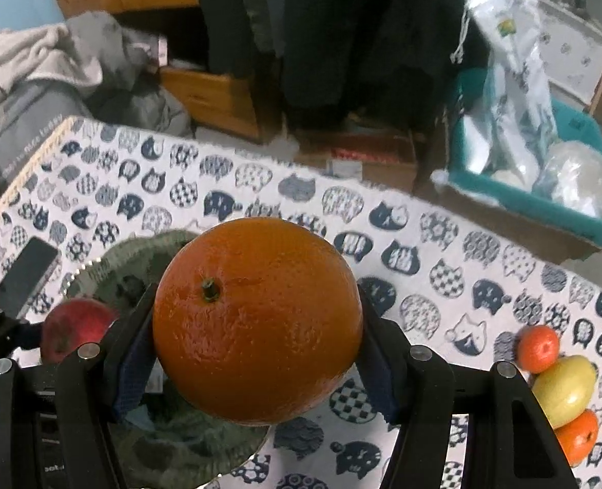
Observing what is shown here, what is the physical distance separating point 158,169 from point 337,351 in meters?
0.372

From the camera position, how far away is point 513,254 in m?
0.277

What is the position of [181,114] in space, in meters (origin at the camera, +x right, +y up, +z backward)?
(-0.350, 0.387, -0.837)

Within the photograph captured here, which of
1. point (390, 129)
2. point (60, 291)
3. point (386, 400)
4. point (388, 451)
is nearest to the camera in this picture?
point (386, 400)

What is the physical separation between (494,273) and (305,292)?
11.19 inches

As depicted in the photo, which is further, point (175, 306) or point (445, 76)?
point (445, 76)

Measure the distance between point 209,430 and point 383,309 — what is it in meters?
0.187

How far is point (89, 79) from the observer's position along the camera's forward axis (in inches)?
18.50

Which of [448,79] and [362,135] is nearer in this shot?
[448,79]

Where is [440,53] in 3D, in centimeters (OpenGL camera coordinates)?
(22.9, 28.4, -39.4)

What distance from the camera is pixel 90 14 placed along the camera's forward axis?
525 millimetres

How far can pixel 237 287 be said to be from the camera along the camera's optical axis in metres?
0.076

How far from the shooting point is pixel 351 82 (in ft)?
1.751

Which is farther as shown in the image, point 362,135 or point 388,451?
point 362,135

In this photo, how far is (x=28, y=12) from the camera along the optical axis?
0.524 m

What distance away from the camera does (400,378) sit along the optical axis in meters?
0.075

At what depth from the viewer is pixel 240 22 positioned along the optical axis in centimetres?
44.7

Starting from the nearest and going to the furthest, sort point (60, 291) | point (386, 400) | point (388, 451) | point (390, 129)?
1. point (386, 400)
2. point (388, 451)
3. point (60, 291)
4. point (390, 129)

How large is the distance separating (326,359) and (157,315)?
4.8 cm

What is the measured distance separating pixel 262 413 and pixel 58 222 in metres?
0.426

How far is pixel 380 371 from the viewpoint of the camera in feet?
0.267

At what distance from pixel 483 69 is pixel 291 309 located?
0.584m

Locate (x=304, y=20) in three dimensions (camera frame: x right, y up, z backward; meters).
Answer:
(0.015, 0.315, -0.369)
